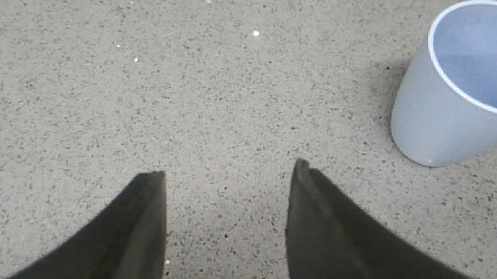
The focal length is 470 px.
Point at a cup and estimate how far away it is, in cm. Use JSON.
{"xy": [463, 100], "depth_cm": 24.3}
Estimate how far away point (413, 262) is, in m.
0.074
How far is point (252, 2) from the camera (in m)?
0.408
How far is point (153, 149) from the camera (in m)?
0.335
